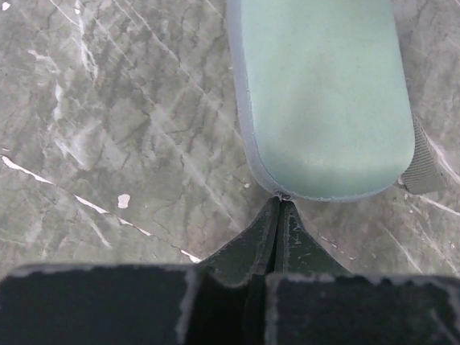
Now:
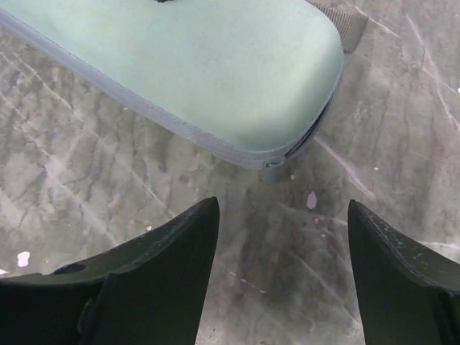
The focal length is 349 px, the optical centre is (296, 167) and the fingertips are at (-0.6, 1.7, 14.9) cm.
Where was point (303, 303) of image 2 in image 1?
[388, 272]
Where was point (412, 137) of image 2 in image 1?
out of view
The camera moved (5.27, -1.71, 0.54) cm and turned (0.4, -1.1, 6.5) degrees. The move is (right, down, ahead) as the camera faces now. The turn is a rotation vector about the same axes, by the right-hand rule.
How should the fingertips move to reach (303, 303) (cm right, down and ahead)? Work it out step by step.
In image 1: (388, 272)
Lens distortion: small
With the camera's turn undone = (388, 272) rotated by (-0.4, 1.1, -6.5) degrees = (407, 264)
Disparity in x = 407 - 303 = 104 px
Pixels from centre = 407 - 296 = 111 px
Depth = (focal length · move right - pixels from centre · move ahead) / disparity = (349 · 5.27 - 111 · 0.54) / 104 = (1839.23 - 59.94) / 104 = 1779.29 / 104 = 17.1 cm
Right of the camera = (x - centre x) · depth / focal length = (303 - 296) · 17.1 / 349 = 0.3 cm
Down from the camera = (y - centre y) · depth / focal length = (303 - 167) · 17.1 / 349 = 6.7 cm
Offset = (right, down, depth) - fingertips = (0.3, 6.7, 17.1) - (-0.6, 1.7, 14.9) = (0.9, 5.0, 2.2) cm
Is that point where the fingertips would close? no
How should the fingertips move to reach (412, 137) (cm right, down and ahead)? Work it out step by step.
In image 1: out of view, so can't triangulate
Depth by eye ≈ 18.7 cm
Right of the camera = (x - centre x) · depth / focal length = (412 - 296) · 18.7 / 349 = 6.2 cm
Down from the camera = (y - centre y) · depth / focal length = (137 - 167) · 18.7 / 349 = -1.6 cm
Offset = (right, down, depth) - fingertips = (6.2, -1.6, 18.7) - (-0.6, 1.7, 14.9) = (6.8, -3.3, 3.8) cm
Is that point where the fingertips would close? no
